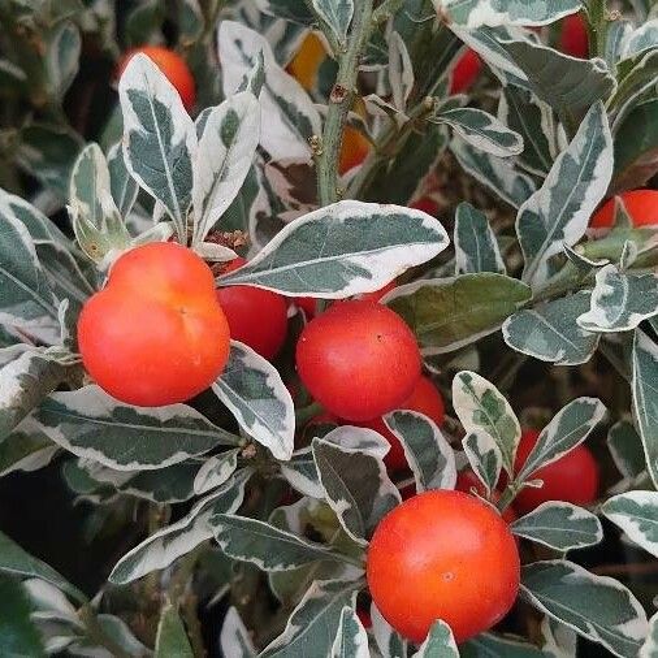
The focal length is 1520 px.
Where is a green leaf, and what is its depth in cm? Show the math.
Position in the image: (342, 250)
Endpoints: (217, 281), (441, 229)
Apparent size = √((441 - 217)² + (281 - 229)²) = 230 px
Real size ≈ 2.8 cm
Depth = focal length × real size / apparent size = 1520 × 2.8 / 230 = 18.5 cm
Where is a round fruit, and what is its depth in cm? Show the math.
Position in the image: (155, 328)
Endpoints: (137, 405), (173, 242)
Apparent size = √((173 - 137)² + (405 - 242)²) = 167 px
Real size ≈ 1.9 cm
Depth = focal length × real size / apparent size = 1520 × 1.9 / 167 = 17.3 cm
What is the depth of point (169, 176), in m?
0.190
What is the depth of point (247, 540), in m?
0.202
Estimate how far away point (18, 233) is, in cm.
19.2
